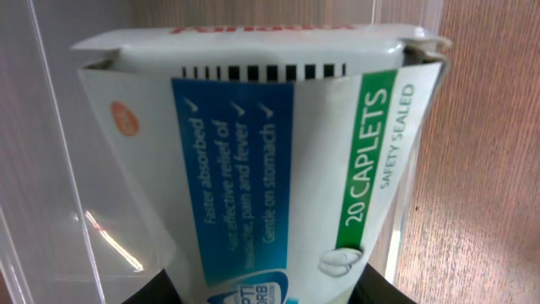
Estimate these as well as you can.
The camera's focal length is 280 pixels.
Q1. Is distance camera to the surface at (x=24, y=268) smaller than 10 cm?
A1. No

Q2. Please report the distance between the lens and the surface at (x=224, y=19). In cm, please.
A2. ~15.7 cm

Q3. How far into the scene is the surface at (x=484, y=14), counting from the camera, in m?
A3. ~0.156 m

